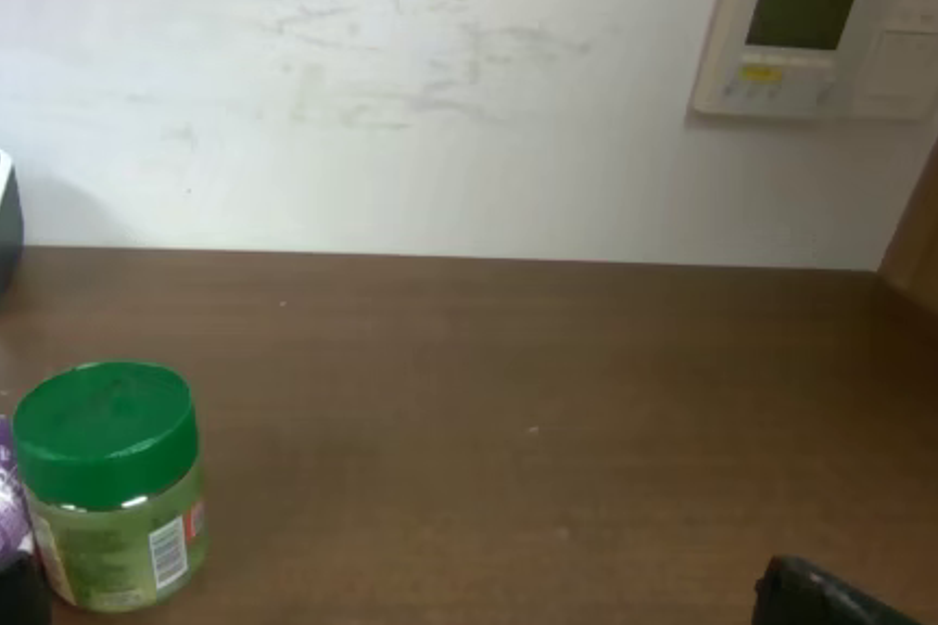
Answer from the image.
Report the longest visible dimension of the green-capped jar. Give it in metres. Just the number. 0.099
Along the viewing direction, how far away is the green-capped jar, in metres? Just the number. 0.267
